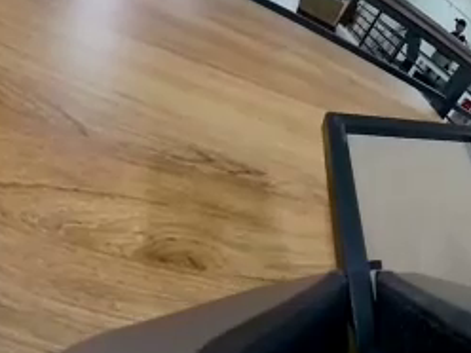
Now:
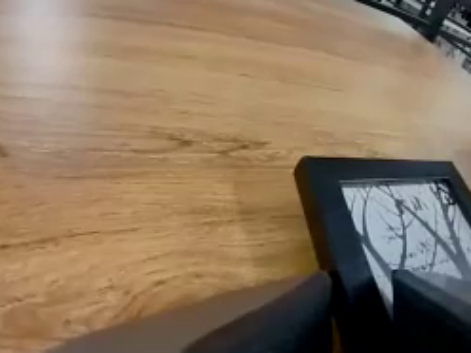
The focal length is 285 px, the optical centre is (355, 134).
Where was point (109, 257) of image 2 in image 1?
[144, 216]
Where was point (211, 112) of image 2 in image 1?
[232, 143]
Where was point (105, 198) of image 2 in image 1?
[149, 180]
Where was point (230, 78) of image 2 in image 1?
[251, 120]
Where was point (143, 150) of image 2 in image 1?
[180, 157]
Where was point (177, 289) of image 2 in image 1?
[181, 246]
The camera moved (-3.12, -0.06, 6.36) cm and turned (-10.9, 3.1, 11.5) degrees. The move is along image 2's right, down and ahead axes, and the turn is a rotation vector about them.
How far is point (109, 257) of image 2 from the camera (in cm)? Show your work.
Same point in image 1: (144, 216)
Lens distortion: too large to triangulate
Depth by eye ≈ 8.4 cm
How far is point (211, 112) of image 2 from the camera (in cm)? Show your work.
Same point in image 1: (232, 143)
Lens distortion: too large to triangulate
Depth by eye ≈ 17.3 cm
